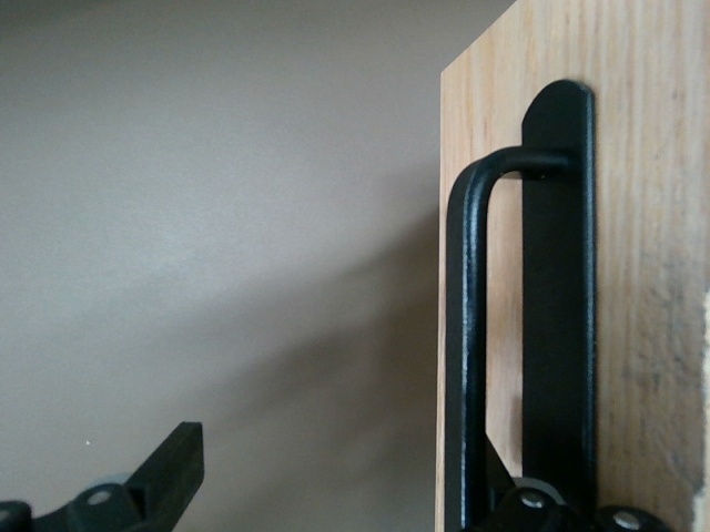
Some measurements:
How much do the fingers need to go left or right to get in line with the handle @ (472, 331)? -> 0.040 m right.
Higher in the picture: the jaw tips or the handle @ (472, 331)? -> The handle @ (472, 331).
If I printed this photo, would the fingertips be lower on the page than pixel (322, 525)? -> No.
